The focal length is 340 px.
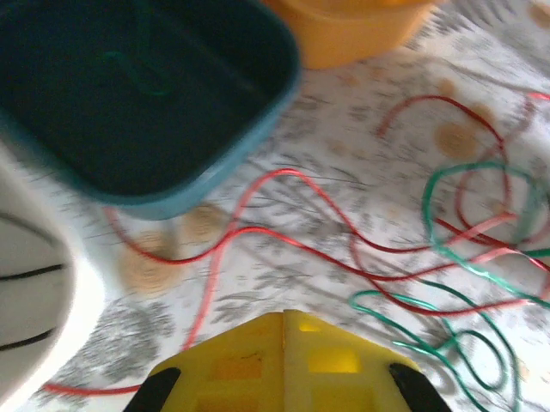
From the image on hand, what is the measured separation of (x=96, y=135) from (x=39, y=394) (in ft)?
0.536

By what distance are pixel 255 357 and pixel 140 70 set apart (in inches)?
10.02

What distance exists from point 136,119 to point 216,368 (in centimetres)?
22.0

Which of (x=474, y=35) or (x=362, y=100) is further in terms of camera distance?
(x=474, y=35)

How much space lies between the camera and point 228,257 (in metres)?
0.225

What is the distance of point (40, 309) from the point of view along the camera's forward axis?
7.62 inches

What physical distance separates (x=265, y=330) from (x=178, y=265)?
15.1 cm

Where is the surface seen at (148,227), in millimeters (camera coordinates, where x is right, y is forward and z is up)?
(-87, 224, -14)

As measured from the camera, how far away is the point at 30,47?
0.251 meters

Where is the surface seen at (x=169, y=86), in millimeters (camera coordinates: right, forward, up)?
(-84, 257, 93)

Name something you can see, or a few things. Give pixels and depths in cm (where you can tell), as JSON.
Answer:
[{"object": "teal bin", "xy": [259, 129], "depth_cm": 19.2}, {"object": "black cable", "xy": [26, 275]}]

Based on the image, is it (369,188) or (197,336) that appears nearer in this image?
(197,336)

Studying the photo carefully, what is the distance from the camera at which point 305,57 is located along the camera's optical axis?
0.881 ft

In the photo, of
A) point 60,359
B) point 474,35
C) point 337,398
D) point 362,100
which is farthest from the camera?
point 474,35

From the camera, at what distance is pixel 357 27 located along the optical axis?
239mm

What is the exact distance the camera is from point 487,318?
0.771ft

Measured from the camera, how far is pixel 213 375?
0.216ft

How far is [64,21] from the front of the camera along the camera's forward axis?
10.35 inches
